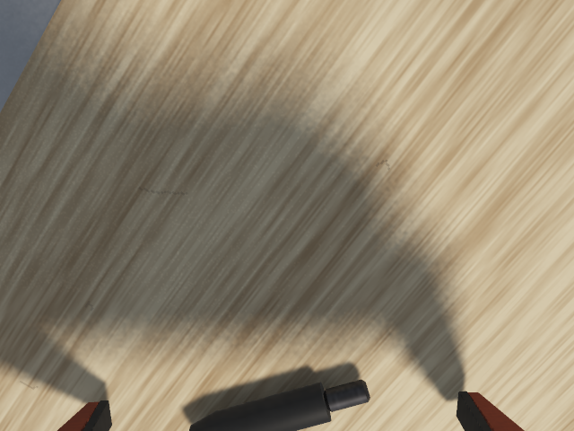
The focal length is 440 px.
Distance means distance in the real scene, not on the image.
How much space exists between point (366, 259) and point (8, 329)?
90 millimetres

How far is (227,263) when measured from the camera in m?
0.10

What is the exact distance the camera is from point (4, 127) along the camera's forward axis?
9.6 centimetres

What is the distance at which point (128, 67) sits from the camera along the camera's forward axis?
93 mm

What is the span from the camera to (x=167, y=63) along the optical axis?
0.304 feet

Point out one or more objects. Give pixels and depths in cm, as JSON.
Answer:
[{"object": "plug", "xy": [286, 409], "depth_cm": 10.6}]

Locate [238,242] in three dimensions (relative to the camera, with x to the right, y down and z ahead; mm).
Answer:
(-12, 6, 104)

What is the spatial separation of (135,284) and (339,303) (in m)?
0.05

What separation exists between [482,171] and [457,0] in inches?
1.45

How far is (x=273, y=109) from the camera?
0.313ft

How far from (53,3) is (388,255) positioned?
0.09 metres

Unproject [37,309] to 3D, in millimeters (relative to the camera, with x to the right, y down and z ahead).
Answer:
(-62, 23, 108)

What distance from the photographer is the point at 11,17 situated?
0.299ft

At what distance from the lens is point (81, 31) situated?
91mm

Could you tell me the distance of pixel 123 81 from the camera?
0.307 ft
